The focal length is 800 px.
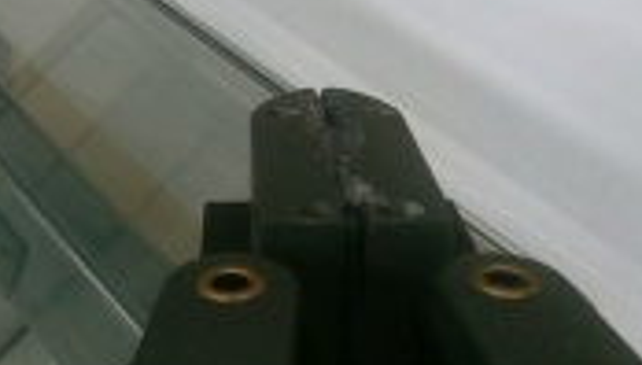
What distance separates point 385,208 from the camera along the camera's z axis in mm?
87

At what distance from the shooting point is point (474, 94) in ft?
0.884

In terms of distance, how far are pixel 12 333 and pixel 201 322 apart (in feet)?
0.721

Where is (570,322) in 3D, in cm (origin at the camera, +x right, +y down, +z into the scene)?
(2.2, 1.2, 7.2)

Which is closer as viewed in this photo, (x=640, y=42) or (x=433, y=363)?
(x=433, y=363)

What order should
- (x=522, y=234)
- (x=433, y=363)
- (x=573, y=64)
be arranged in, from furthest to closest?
(x=573, y=64), (x=522, y=234), (x=433, y=363)

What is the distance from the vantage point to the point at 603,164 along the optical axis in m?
0.246

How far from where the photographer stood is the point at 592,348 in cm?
6.8

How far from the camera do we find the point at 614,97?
0.255 meters

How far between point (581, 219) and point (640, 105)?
42 mm

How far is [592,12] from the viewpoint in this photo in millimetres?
271

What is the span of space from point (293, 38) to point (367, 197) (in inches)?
8.66

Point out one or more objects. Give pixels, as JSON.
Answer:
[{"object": "lid", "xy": [16, 46]}]

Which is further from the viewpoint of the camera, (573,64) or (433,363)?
(573,64)

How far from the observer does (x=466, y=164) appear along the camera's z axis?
259 millimetres

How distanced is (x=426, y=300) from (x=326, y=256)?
1.2 cm

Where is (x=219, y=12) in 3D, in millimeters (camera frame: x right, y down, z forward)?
(-41, -68, 320)

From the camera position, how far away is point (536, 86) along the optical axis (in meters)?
0.264
